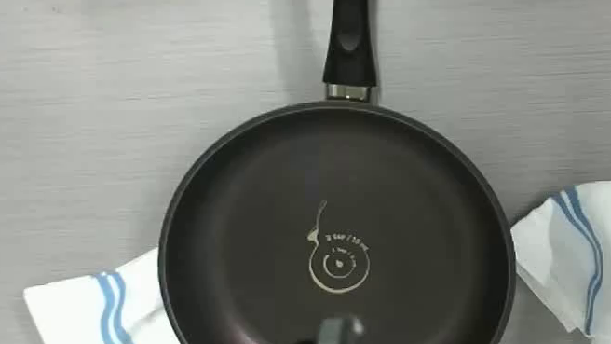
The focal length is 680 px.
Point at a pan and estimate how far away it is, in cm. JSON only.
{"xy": [336, 216], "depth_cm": 63.9}
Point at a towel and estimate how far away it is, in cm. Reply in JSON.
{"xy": [605, 269], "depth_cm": 65.5}
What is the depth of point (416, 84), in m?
0.596
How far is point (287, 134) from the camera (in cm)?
60.3
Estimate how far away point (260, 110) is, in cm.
60.9
